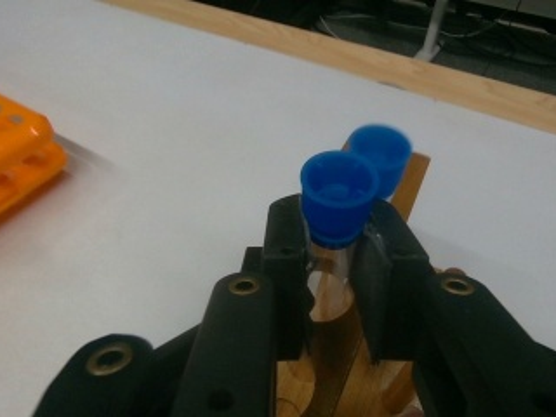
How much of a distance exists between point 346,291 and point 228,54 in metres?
0.34

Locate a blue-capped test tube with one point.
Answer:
[339, 197]

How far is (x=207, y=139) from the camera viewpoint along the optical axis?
11.57 inches

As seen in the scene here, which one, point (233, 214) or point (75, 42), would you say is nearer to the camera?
point (233, 214)

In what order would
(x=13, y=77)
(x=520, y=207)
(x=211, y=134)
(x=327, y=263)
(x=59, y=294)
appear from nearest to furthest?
(x=327, y=263) → (x=59, y=294) → (x=520, y=207) → (x=211, y=134) → (x=13, y=77)

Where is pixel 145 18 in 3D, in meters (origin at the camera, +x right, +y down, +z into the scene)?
(-0.153, -0.220, 0.439)

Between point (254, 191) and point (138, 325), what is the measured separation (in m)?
0.11

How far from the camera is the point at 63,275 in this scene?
8.62 inches

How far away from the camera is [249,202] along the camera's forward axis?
251 millimetres

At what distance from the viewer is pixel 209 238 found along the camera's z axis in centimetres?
23.3

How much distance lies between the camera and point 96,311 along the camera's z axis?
8.01 inches

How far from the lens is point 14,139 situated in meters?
0.22

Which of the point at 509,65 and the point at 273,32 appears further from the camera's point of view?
the point at 509,65

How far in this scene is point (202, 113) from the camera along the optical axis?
1.038ft

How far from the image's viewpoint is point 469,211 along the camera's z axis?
0.24 meters

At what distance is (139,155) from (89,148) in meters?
0.04

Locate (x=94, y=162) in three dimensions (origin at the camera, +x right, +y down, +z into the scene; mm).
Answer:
(-134, -34, 280)

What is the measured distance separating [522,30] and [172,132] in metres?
2.02
